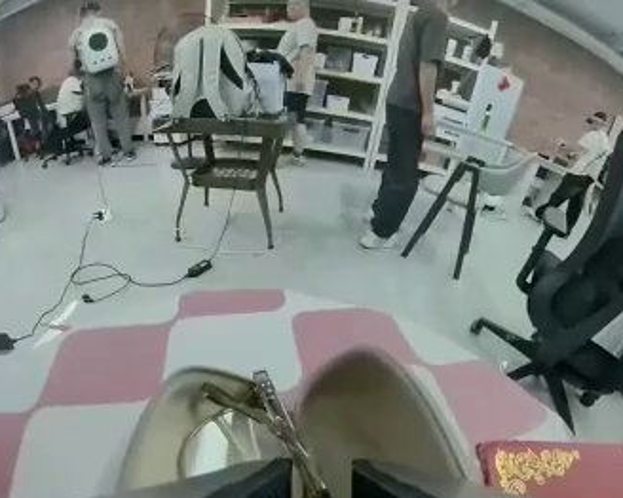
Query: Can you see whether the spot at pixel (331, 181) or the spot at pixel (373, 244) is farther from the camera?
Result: the spot at pixel (331, 181)
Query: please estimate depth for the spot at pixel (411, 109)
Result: 1.42 meters
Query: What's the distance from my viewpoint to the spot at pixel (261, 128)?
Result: 1.25 meters
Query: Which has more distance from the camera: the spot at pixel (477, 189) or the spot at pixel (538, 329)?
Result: the spot at pixel (477, 189)
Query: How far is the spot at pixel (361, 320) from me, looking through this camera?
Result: 0.22 meters
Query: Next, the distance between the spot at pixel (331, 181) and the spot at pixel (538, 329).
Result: 2.26 meters
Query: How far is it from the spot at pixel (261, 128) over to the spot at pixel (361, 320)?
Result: 1.21 meters
